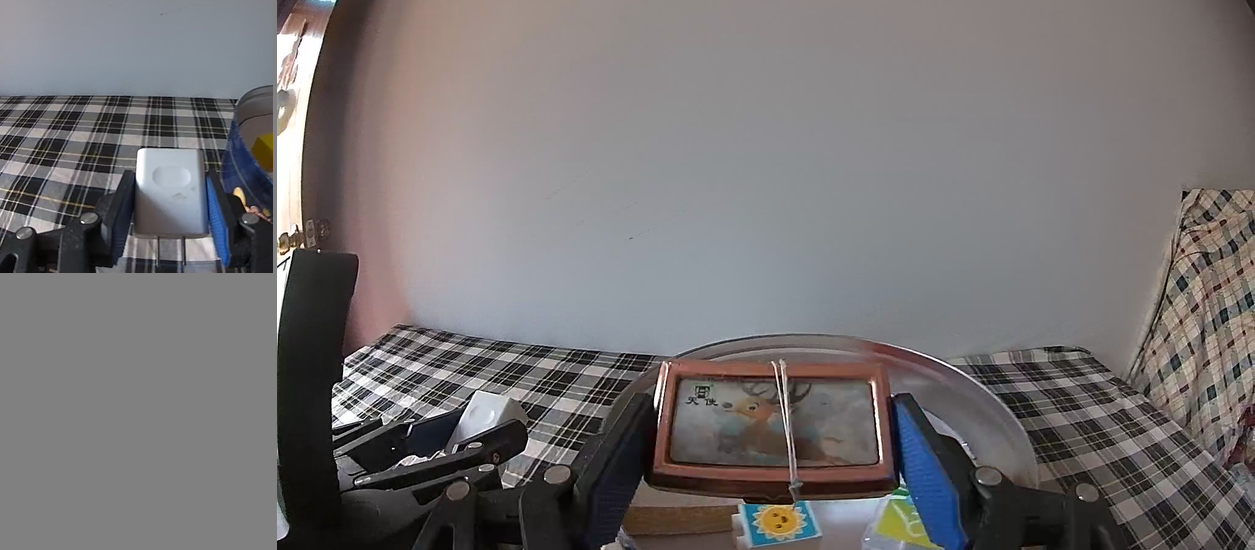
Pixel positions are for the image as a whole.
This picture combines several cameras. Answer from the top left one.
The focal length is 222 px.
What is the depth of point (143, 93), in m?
0.372
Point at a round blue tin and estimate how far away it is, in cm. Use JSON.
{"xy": [252, 192], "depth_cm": 15.0}
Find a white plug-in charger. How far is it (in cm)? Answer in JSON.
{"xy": [168, 192], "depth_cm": 10.4}
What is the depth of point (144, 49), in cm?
33.3
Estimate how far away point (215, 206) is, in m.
0.090
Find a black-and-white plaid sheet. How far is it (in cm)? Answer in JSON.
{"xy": [14, 149], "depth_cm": 23.6}
